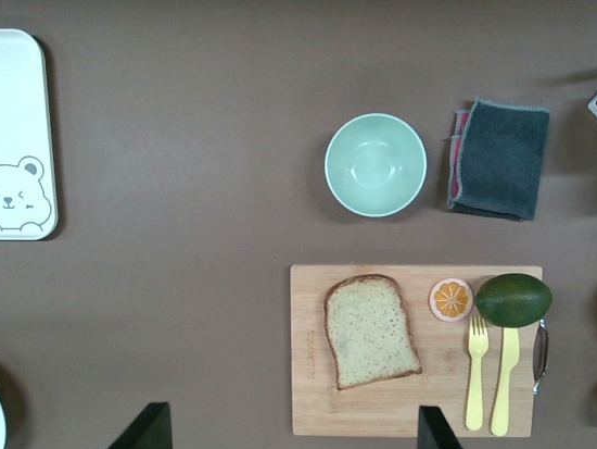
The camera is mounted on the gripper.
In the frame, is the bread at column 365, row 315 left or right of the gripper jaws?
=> right
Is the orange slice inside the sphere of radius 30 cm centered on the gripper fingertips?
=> no
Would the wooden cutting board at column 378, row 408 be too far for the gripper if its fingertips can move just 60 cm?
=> no
